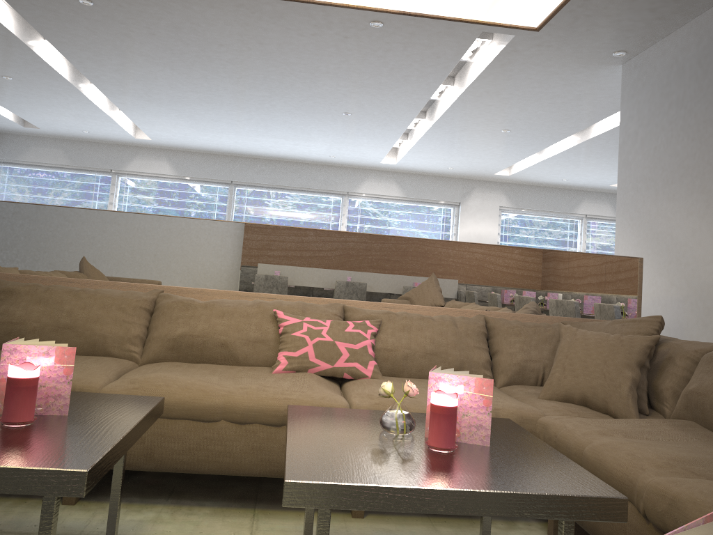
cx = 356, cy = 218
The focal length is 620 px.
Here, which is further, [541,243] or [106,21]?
[541,243]

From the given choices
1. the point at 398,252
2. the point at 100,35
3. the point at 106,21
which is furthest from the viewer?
the point at 100,35

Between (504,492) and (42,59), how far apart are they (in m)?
5.65

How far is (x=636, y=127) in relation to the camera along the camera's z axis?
13.8 feet

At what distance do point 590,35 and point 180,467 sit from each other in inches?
141

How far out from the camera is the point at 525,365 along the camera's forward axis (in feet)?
8.49

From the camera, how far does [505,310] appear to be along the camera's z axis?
2.97 meters

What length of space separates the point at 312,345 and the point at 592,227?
28.2 feet

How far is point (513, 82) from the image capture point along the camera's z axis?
16.6 feet

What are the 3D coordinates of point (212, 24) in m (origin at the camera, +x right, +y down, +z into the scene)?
(-1.03, -1.38, 4.37)

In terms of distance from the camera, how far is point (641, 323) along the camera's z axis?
2389 millimetres

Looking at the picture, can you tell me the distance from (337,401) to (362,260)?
98 centimetres

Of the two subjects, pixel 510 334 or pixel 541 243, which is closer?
pixel 510 334

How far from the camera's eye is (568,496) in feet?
3.82

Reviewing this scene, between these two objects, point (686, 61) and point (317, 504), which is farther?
point (686, 61)

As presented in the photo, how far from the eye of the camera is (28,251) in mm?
2772

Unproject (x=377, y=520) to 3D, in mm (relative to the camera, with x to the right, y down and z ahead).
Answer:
(68, 996, 2032)

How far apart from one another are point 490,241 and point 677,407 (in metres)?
7.62

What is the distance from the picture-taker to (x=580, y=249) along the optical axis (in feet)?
32.5

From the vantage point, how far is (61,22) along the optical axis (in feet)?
15.0

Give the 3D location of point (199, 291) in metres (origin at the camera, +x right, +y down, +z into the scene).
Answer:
(-0.72, 0.33, 2.83)

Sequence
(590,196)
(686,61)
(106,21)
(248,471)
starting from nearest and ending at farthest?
(248,471) → (686,61) → (106,21) → (590,196)

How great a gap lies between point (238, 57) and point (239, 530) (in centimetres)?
392
